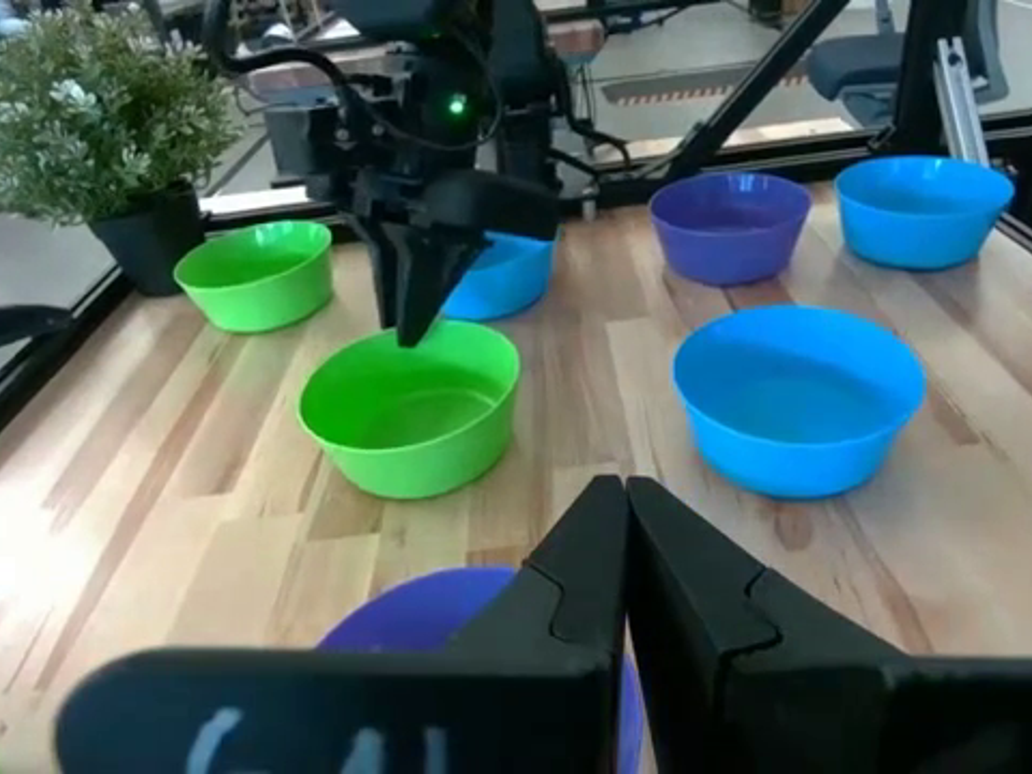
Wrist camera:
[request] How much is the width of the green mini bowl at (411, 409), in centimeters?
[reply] Around 11.6 cm.
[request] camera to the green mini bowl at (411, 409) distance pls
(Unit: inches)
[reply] Around 16.9 in.
